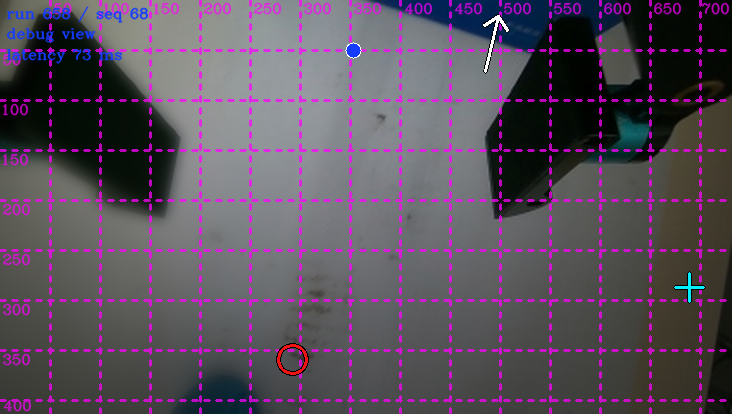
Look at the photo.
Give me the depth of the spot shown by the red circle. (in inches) That's 10.3 inches.
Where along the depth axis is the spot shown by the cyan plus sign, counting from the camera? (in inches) Around 12.8 inches.
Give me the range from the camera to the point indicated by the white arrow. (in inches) The depth is 10.1 inches.
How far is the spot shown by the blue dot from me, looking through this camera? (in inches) It's 10.7 inches away.
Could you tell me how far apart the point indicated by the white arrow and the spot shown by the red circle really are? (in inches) My estimate is 11.0 inches.
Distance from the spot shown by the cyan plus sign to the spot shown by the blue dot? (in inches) The distance is about 13.8 inches.
